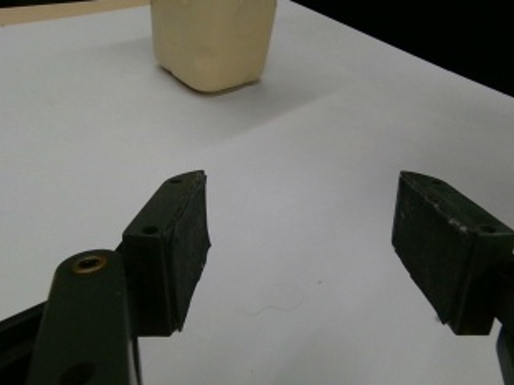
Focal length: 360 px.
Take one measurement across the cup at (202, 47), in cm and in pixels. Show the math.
Physical span ≈ 9.8 cm
Edge pixels: (154, 47), (268, 47)
Apparent span = 268 - 154 = 114 px
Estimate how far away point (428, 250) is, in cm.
9.2
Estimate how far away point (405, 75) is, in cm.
42.1
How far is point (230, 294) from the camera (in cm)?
17.5
